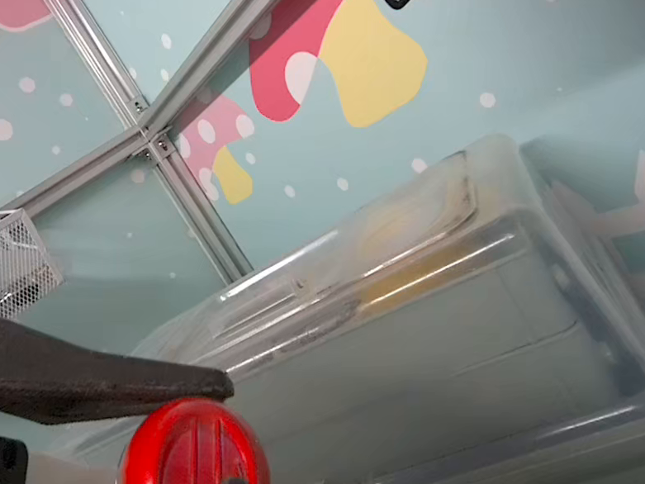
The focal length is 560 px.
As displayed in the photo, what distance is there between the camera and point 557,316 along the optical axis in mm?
306

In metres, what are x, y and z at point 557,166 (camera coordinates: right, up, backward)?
(0.172, 0.055, -0.475)

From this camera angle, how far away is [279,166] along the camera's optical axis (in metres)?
0.669

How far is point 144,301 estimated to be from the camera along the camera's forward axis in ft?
2.399

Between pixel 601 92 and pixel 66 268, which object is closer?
pixel 601 92

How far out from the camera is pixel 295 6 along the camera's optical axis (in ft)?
1.753

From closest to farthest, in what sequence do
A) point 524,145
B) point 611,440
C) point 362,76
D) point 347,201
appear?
point 611,440
point 524,145
point 362,76
point 347,201

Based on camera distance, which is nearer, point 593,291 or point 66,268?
point 593,291

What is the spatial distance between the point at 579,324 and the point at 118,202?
0.599 m

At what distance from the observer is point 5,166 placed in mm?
650

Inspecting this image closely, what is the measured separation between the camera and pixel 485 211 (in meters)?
0.313

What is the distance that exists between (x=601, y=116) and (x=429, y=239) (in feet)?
0.629

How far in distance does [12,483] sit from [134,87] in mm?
682

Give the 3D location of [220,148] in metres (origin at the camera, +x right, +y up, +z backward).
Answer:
(-0.138, 0.116, -0.719)

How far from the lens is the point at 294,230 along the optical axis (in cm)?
71.6

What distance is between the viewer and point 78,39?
73.7 centimetres

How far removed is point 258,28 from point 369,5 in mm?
137

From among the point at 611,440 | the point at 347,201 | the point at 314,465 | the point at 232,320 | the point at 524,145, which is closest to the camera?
the point at 611,440

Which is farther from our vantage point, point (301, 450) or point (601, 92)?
point (601, 92)

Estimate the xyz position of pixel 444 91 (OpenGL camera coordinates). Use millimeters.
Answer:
(96, 118, -495)

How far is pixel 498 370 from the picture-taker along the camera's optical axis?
0.318 meters

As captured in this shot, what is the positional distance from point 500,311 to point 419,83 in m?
0.251

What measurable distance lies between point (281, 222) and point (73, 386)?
1.963 ft
